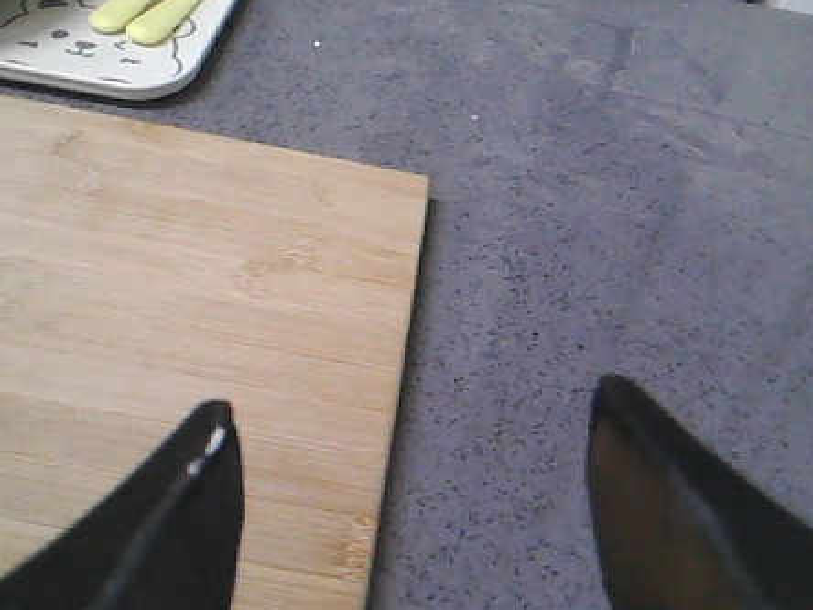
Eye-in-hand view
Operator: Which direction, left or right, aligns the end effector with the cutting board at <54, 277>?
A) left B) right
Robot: A)
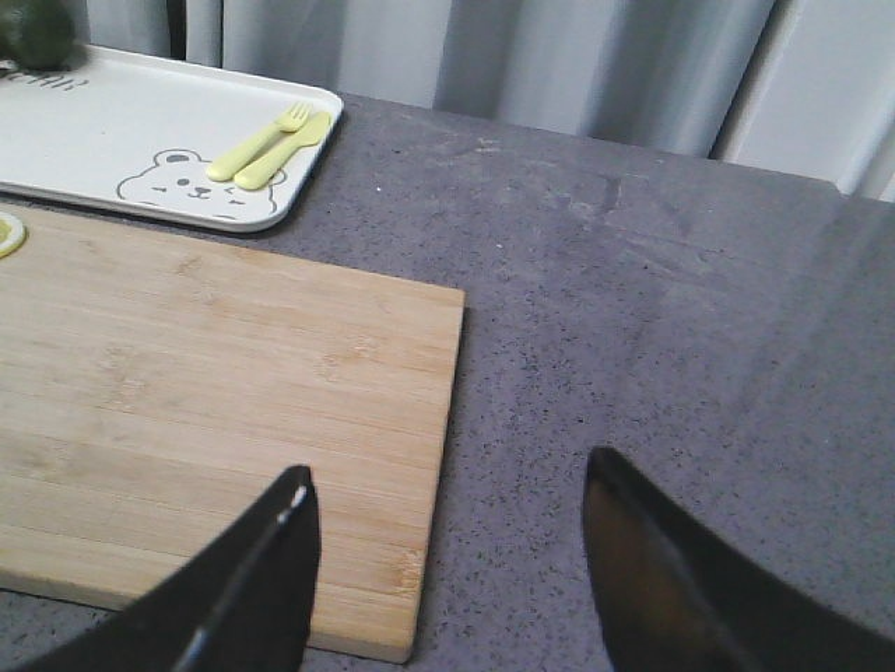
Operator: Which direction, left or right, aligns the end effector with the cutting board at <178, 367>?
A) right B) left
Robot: B)
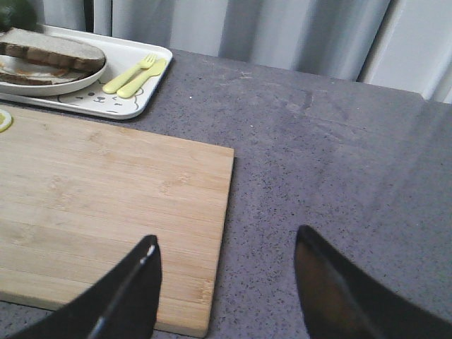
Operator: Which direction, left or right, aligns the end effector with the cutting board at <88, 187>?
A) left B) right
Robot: A)
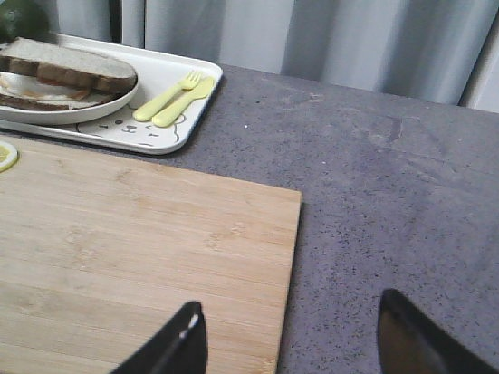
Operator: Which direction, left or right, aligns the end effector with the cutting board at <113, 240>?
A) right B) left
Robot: B)
